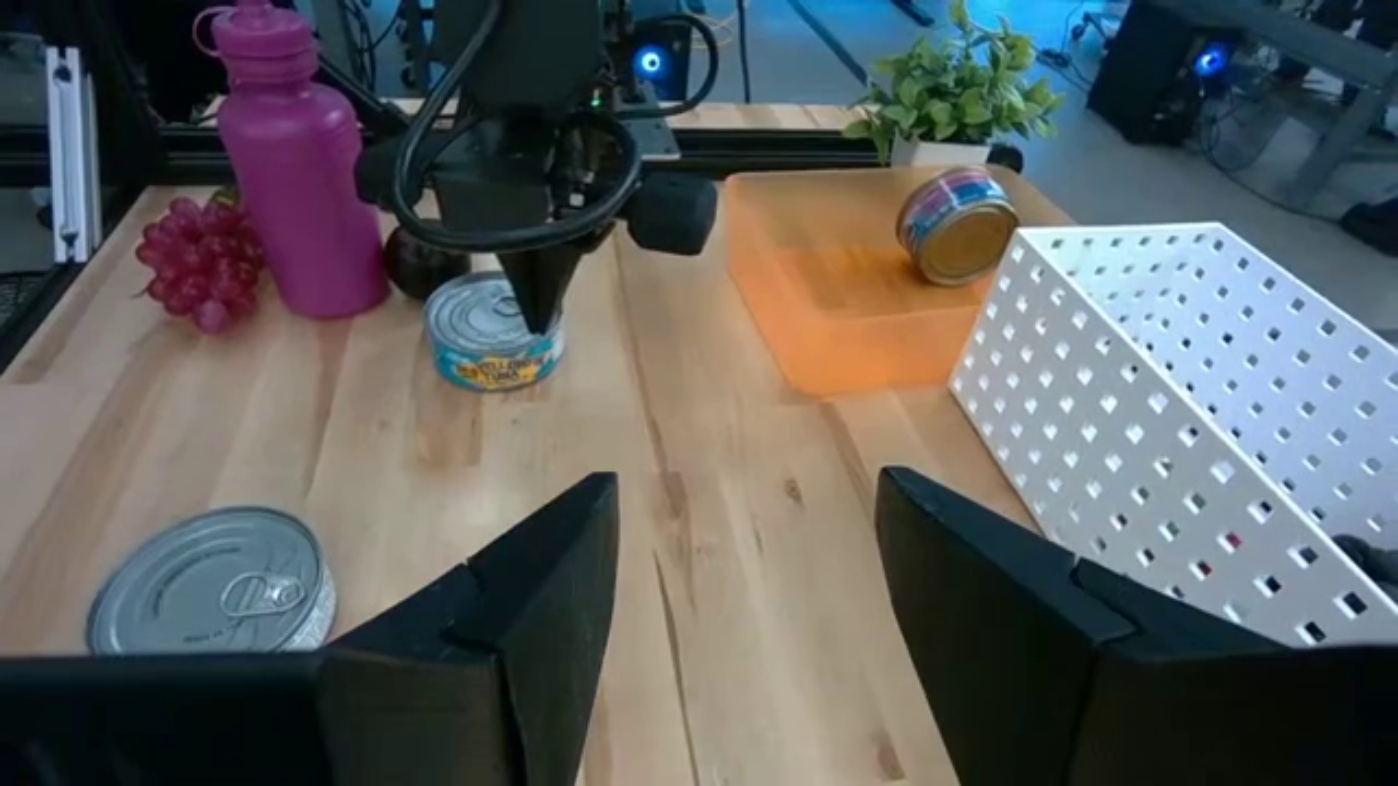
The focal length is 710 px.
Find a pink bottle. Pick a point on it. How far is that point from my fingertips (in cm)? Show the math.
Where the fingertips would meet: pixel (764, 506), depth: about 10.9 cm
Pink bottle: pixel (289, 129), depth: about 39.2 cm
Ahead = object depth - fingertip depth = 39.2 - 10.9 = 28.3 cm
Right of the fingertips: about -23.6 cm
Down from the fingertips: about -16.1 cm
Straight-line distance = sqrt(ahead^2 + right^2 + down^2) = sqrt(28.3^2 + (-23.6)^2 + (-16.1)^2) = 40.2 cm
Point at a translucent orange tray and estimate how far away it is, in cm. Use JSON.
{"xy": [866, 328], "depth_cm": 42.4}
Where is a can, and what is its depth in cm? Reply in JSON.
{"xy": [221, 588], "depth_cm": 29.7}
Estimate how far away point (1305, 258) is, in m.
2.385
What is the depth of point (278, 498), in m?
0.365
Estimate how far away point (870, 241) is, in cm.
60.0
